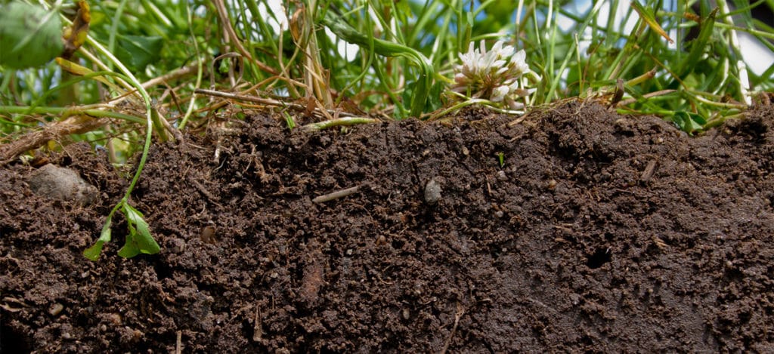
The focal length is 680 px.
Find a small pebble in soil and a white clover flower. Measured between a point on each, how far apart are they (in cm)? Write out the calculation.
Small pebble in soil: pixel (62, 185), depth ≈ 14.3 cm
White clover flower: pixel (493, 73), depth ≈ 15.6 cm
Gap across the image ≈ 9.6 cm
Depth gap = 15.6 - 14.3 = 1.3 cm
Total distance = √(gap across the image² + depth gap²) = √(9.6² + 1.3²) = 9.7 cm
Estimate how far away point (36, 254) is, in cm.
13.9
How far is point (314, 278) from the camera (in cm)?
14.1
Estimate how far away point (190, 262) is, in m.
0.14
